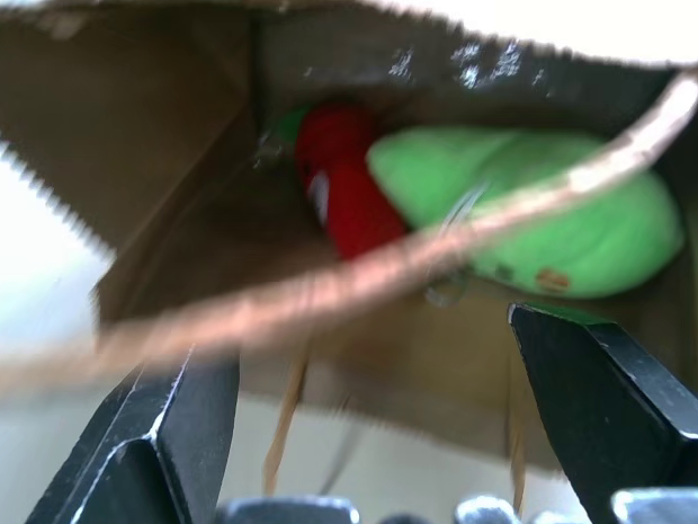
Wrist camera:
**Question:** Can you tell how far the point at (x=562, y=272) is from the camera? (Unit: mm)
**Answer:** 150 millimeters.

**Question:** Check: the point at (x=175, y=459) nearer than 79 millimeters to camera?
**Answer:** Yes.

**Question:** checking depth order, the point at (x=340, y=461) or the point at (x=626, y=419) nearer the camera?
**Answer:** The point at (x=626, y=419).

**Question:** depth from camera for the point at (x=175, y=366)
(Unit: mm)
**Answer:** 70 millimeters.

**Question:** From where this photo was taken, how far away is the point at (x=573, y=358)? (Unit: mm)
**Answer:** 77 millimeters.

**Question:** Work out how far the point at (x=584, y=411) is from the camera's viewpoint. (Unit: mm)
**Answer:** 73 millimeters.

**Question:** Compute the norm of the vector from the point at (x=573, y=358) to the point at (x=562, y=272). (Unit: mm)
**Answer:** 82 millimeters.

